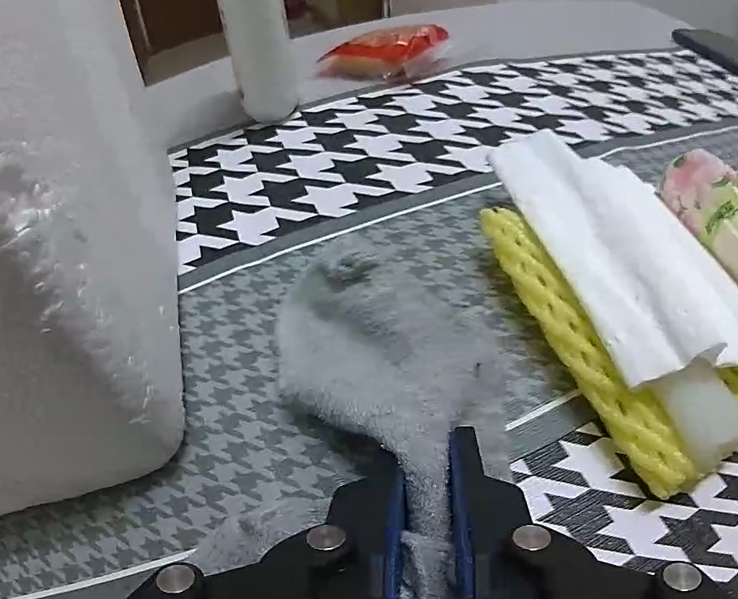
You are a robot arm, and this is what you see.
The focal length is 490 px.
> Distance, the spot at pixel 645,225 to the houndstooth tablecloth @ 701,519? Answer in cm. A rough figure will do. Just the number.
9
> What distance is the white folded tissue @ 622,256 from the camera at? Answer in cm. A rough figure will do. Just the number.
13
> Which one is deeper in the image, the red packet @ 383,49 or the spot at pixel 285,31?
red packet @ 383,49
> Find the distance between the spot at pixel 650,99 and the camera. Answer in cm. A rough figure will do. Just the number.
27
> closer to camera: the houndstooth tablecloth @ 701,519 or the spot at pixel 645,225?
houndstooth tablecloth @ 701,519
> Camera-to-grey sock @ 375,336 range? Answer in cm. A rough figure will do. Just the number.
14
